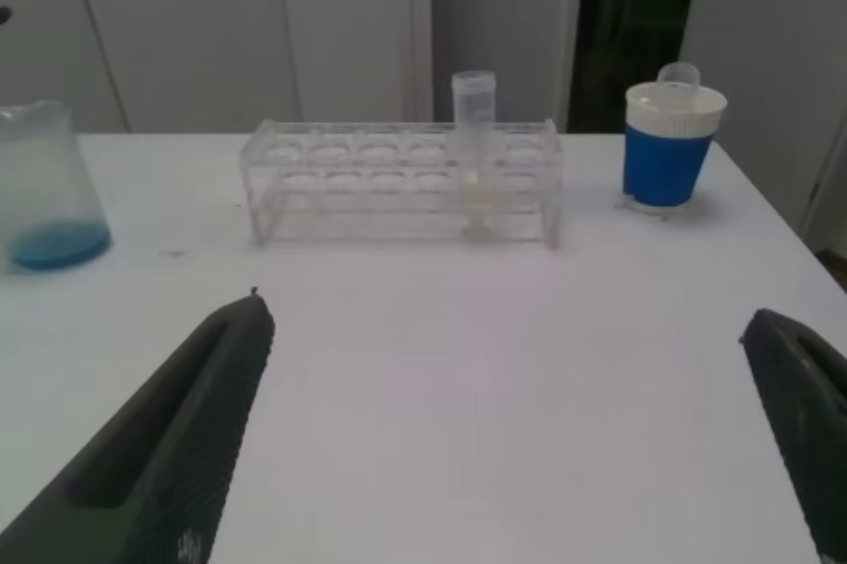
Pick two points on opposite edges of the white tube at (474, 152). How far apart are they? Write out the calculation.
Actual size: about 12.3 cm
Opposite edges: (473, 71), (476, 239)
Size in the image = sqrt((476 - 473)^2 + (239 - 71)^2) = 168 px
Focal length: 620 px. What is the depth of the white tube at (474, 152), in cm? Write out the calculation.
Distance from the camera = focal length * actual size / size in the image = 620 * 12.3 / 168 = 45.4 cm
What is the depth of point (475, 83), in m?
0.45
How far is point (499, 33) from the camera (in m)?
1.19
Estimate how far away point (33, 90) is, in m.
1.31
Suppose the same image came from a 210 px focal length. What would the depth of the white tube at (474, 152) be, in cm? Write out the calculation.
Distance from the camera = focal length * actual size / size in the image = 210 * 12.3 / 168 = 15.4 cm
